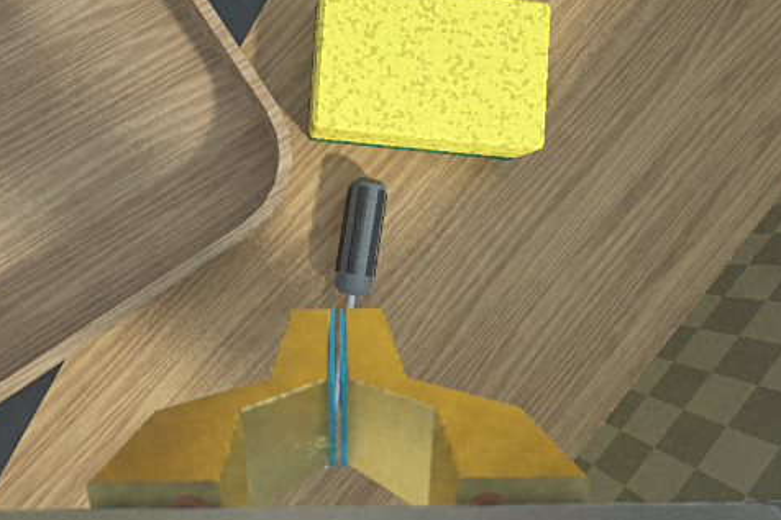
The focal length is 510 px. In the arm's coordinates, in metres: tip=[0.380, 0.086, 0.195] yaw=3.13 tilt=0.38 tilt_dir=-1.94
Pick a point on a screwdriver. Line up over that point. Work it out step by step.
Screwdriver: at (360, 245)
Where the gripper would land: (297, 292)
Offset right in the image ≈ 0.029 m
Offset up in the image ≈ 0.023 m
Image right, in the arm's axes = (cos(yaw), sin(yaw)) = (cos(3.13), sin(3.13)) = (-1.000, 0.012)
Image up, in the arm's axes = (-sin(yaw), cos(yaw)) = (-0.012, -1.000)
Move = offset right · image right + offset up · image up = 0.029 · (-1.000, 0.012) + 0.023 · (-0.012, -1.000) = (-0.029, -0.023) m
New position = tip + move = (0.380, 0.086) + (-0.029, -0.023) = (0.351, 0.063) m
Length of the move = √((-0.029)² + (-0.023)²) = 0.037 m
Lined up already (within 0.02 m)? 0.037 ≥ 0.02, so no
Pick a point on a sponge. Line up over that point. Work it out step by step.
Sponge: at (427, 68)
Where the gripper would land: (297, 292)
Offset right in the image ≈ 0.059 m
Offset up in the image ≈ 0.105 m
Image right, in the arm's axes = (cos(yaw), sin(yaw)) = (cos(3.13), sin(3.13)) = (-1.000, 0.012)
Image up, in the arm's axes = (-sin(yaw), cos(yaw)) = (-0.012, -1.000)
Move = offset right · image right + offset up · image up = 0.059 · (-1.000, 0.012) + 0.105 · (-0.012, -1.000) = (-0.060, -0.104) m
New position = tip + move = (0.380, 0.086) + (-0.060, -0.104) = (0.320, -0.018) m
Length of the move = √((-0.060)² + (-0.104)²) = 0.120 m
Lined up already (within 0.02 m)? 0.120 ≥ 0.02, so no
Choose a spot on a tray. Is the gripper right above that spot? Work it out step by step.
Tray: at (43, 120)
Where the gripper would land: (297, 292)
Offset right in the image ≈ -0.118 m
Offset up in the image ≈ 0.083 m
Image right, in the arm's axes = (cos(yaw), sin(yaw)) = (cos(3.13), sin(3.13)) = (-1.000, 0.012)
Image up, in the arm's axes = (-sin(yaw), cos(yaw)) = (-0.012, -1.000)
Move = offset right · image right + offset up · image up = -0.118 · (-1.000, 0.012) + 0.083 · (-0.012, -1.000) = (0.117, -0.084) m
New position = tip + move = (0.380, 0.086) + (0.117, -0.084) = (0.497, 0.002) m
Length of the move = √(0.117² + (-0.084)²) = 0.144 m
Lined up (within 0.02 m)? 0.144 ≥ 0.02, so no
